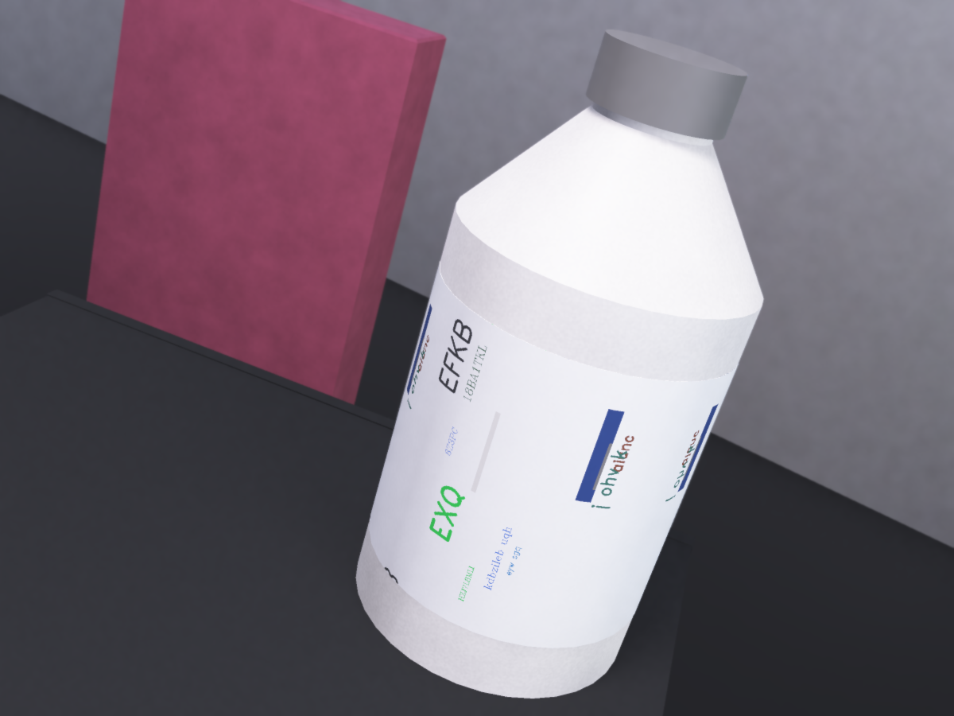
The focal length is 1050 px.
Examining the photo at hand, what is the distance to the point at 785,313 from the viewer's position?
3.304 meters

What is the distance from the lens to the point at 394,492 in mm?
239

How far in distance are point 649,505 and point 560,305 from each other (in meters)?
0.052

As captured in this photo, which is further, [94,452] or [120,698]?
[94,452]

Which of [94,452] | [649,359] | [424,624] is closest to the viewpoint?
[649,359]

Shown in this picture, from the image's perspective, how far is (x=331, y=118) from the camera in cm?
146.6

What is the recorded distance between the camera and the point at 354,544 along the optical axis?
0.899 ft

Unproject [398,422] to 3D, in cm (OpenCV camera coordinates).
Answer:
(-1.8, 1.5, 24.3)

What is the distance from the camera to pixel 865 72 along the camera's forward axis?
9.923 ft

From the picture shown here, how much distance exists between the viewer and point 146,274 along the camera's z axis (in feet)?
5.384

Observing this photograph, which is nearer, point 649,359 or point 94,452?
point 649,359

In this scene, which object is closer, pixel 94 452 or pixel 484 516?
pixel 484 516

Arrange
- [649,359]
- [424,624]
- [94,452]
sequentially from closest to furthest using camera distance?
1. [649,359]
2. [424,624]
3. [94,452]

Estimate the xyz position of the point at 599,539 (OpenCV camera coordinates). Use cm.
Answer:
(2.6, 3.8, 22.2)

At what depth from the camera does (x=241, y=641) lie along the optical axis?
231 millimetres

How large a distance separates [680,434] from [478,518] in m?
0.045

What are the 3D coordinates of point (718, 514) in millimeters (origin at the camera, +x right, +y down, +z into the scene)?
(692, 448, 3027)

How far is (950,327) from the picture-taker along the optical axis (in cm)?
308.7

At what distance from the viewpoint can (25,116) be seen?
453.1cm

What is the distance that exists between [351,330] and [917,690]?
5.757 ft

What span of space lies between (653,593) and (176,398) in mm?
150

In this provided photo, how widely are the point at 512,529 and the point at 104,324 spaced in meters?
0.185

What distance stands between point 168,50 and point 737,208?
7.164 ft
